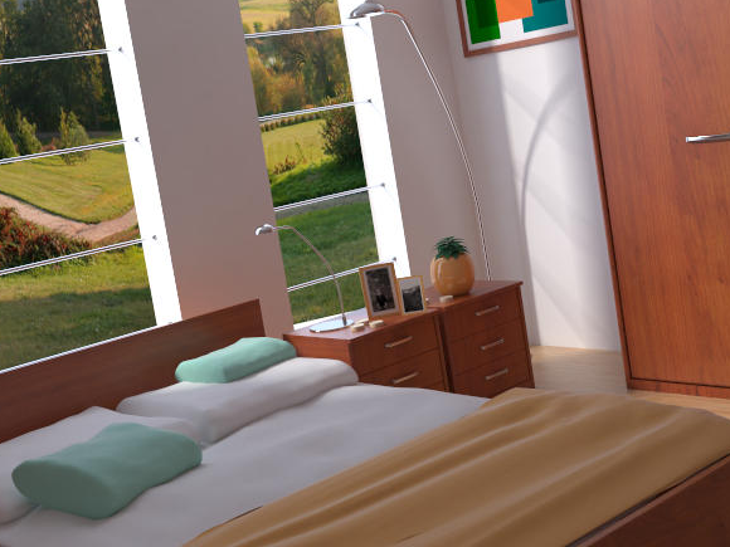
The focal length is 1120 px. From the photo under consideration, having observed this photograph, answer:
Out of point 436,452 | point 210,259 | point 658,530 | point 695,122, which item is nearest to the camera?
point 658,530

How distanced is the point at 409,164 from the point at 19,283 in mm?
2321

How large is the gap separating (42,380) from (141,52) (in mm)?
1281

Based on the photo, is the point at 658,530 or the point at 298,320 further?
the point at 298,320

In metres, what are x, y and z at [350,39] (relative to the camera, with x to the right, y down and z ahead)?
(-0.06, -1.03, 4.90)

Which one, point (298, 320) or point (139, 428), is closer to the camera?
point (139, 428)

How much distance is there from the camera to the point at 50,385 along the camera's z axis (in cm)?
355

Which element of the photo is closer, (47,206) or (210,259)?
(210,259)

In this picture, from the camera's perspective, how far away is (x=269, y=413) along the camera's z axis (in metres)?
3.41

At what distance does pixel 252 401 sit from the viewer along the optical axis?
11.1 feet

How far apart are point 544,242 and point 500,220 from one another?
26 cm

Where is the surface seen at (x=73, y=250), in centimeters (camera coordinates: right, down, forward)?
(-160, -12, 606)

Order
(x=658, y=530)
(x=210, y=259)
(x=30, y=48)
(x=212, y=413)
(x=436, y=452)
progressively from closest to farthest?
(x=658, y=530)
(x=436, y=452)
(x=212, y=413)
(x=210, y=259)
(x=30, y=48)

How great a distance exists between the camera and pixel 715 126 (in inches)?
147

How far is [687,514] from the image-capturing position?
241 cm

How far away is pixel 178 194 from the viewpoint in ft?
13.6

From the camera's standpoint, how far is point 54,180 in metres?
5.99

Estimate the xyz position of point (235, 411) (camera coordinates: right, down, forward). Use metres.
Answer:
(-0.39, 0.41, 3.32)

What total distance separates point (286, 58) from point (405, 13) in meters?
1.77

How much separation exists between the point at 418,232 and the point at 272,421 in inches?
72.6

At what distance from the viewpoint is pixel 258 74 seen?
6.51 m

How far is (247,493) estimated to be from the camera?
2.72 m

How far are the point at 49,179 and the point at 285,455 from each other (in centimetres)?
350
